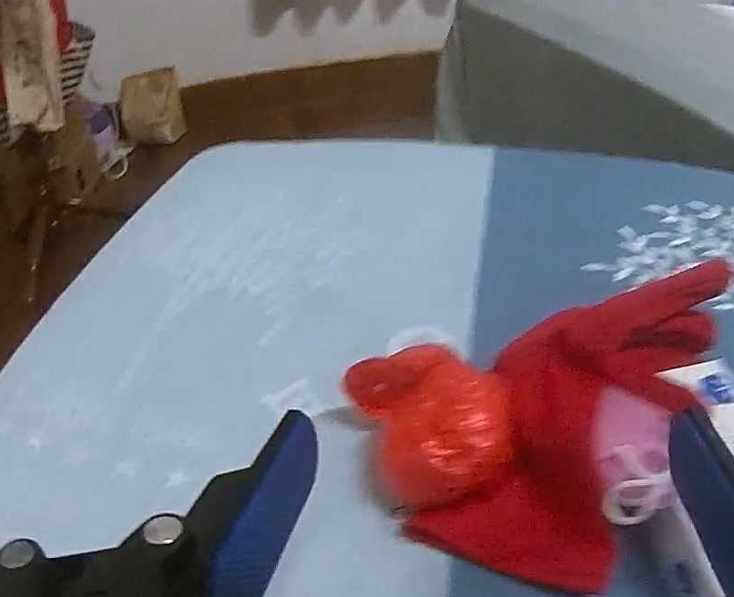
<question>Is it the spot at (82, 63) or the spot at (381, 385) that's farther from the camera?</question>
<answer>The spot at (82, 63) is further.</answer>
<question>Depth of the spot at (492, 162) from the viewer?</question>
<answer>It's about 424 millimeters away.</answer>
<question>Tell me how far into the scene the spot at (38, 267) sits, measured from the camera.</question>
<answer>1302 millimeters from the camera.</answer>
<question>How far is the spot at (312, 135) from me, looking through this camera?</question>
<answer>Maybe 1855 millimeters.</answer>
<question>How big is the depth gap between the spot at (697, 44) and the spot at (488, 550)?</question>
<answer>787 millimeters farther.</answer>
